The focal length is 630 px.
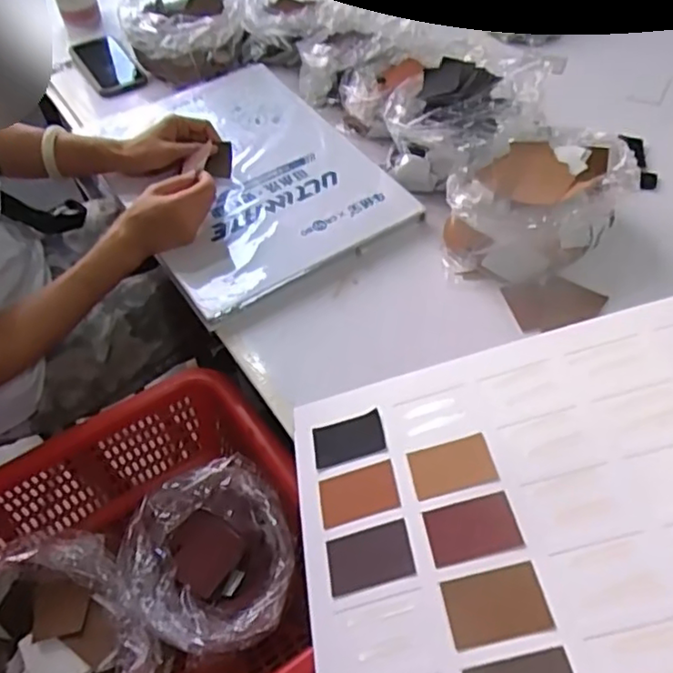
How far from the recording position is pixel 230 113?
2.926ft

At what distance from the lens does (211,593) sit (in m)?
0.64

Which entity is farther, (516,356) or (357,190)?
(357,190)

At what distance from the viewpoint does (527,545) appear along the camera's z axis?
45.7 centimetres

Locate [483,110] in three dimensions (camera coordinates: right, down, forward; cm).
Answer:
(17.5, -27.0, 74.7)

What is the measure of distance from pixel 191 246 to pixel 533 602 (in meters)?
0.52

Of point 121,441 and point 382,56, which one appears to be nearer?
point 121,441

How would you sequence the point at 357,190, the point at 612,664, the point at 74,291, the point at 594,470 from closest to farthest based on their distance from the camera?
the point at 612,664 < the point at 594,470 < the point at 74,291 < the point at 357,190

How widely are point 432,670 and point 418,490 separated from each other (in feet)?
0.45

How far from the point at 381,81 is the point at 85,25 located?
0.57 metres

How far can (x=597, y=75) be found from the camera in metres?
0.98

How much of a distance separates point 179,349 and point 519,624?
0.57 m

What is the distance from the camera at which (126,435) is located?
2.386 ft

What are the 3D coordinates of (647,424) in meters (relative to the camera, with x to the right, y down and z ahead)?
(0.247, 0.070, 0.499)

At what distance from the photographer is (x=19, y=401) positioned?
2.340 ft

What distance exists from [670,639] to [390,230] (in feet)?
1.67

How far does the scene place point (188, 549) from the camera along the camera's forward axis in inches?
26.49

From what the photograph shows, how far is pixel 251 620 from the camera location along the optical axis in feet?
1.97

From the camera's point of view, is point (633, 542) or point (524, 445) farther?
point (524, 445)

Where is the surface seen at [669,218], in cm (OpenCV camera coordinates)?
(41.9, -14.8, 78.6)

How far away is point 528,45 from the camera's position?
102.6cm

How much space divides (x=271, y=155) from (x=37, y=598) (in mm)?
592

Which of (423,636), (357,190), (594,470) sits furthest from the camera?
(357,190)
